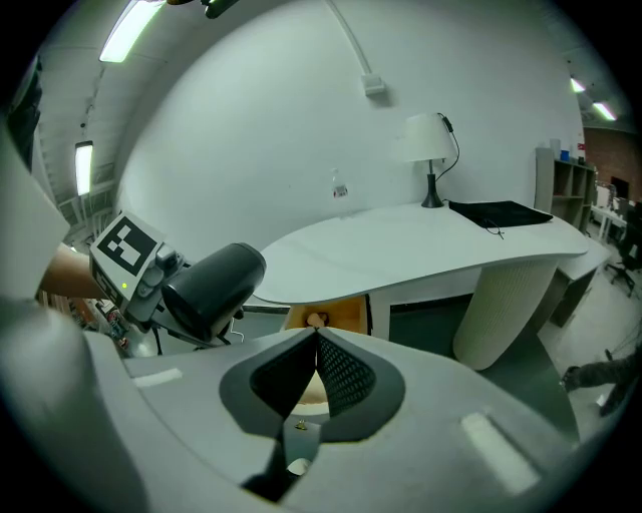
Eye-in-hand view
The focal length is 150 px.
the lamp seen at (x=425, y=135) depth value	14.9 inches
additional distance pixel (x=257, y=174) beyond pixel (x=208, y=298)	25.0 inches
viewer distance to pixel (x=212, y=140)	27.2 inches
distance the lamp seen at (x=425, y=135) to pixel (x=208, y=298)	27.5 inches
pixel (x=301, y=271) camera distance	15.0 inches
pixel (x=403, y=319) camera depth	37.1 inches
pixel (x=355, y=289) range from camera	10.5 inches
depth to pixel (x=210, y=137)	26.9 inches
